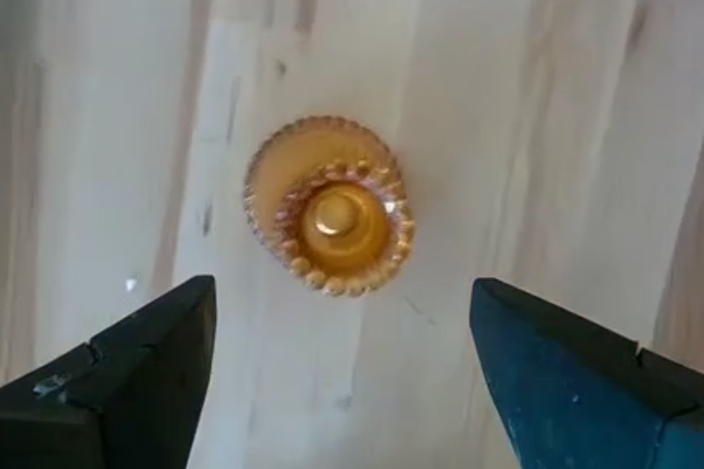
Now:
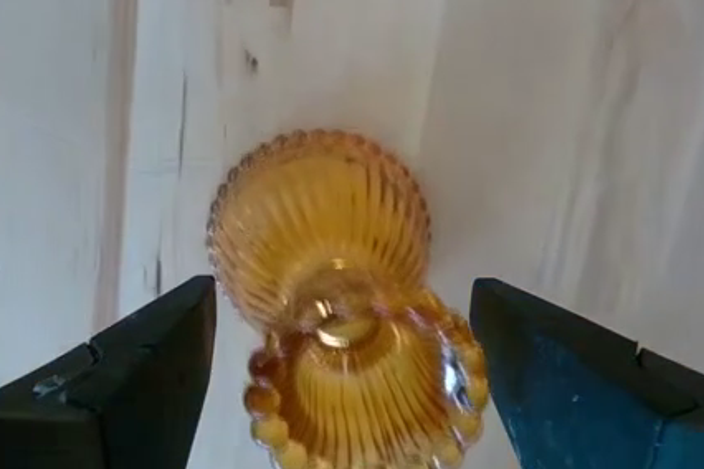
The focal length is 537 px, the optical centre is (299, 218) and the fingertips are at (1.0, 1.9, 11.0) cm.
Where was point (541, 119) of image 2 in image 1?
[485, 116]
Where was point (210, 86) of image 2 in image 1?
[252, 87]
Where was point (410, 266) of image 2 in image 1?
[389, 216]
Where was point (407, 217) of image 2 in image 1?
[386, 181]
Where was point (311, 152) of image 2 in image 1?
[320, 129]
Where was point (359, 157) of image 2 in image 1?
[353, 134]
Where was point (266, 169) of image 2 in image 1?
[289, 142]
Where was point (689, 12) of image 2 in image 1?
[589, 43]
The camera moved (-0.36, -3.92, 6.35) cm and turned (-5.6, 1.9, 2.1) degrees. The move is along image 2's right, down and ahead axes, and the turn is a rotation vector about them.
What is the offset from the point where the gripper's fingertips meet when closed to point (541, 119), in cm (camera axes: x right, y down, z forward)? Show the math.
In image 1: (485, 116)
Lens distortion: small
Without the rotation = (485, 116) rotated by (5.6, -1.9, -2.1) degrees = (465, 55)
Disparity in x = 465 - 541 = -76 px
Pixels from centre = 465 - 299 = 166 px
Depth = (focal length * move right - pixels from centre * move ahead) / disparity = (537 * (-0.36) - 166 * 6.35) / (-76) = (-193.32 - 1054.1) / (-76) = -1247.42 / (-76) = 16.4 cm
Right of the camera = (x - centre x) * depth / focal length = (541 - 299) * 16.4 / 537 = 7.4 cm
Down from the camera = (y - centre y) * depth / focal length = (119 - 218) * 16.4 / 537 = -3.0 cm
Offset = (right, down, depth) - fingertips = (7.4, -3.0, 16.4) - (1.0, 1.9, 11.0) = (6.4, -4.9, 5.4) cm
Would the fingertips close on that exact spot? no
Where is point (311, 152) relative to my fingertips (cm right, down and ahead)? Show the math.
In image 1: (320, 129)
Lens distortion: small
Without the rotation = (320, 129) rotated by (5.6, -1.9, -2.1) degrees = (298, 74)
Disparity in y = 74 - 152 = -78 px
Pixels from centre = 74 - 218 = -144 px
Depth = (focal length * move down - pixels from centre * move ahead) / disparity = (537 * (-3.92) - (-144) * 6.35) / (-78) = (-2105.04 - (-914.4)) / (-78) = -1190.64 / (-78) = 15.3 cm
Right of the camera = (x - centre x) * depth / focal length = (311 - 299) * 15.3 / 537 = 0.3 cm
Down from the camera = (y - centre y) * depth / focal length = (152 - 218) * 15.3 / 537 = -1.9 cm
Offset = (right, down, depth) - fingertips = (0.3, -1.9, 15.3) - (1.0, 1.9, 11.0) = (-0.7, -3.8, 4.3) cm
Would the fingertips close on that exact spot? no
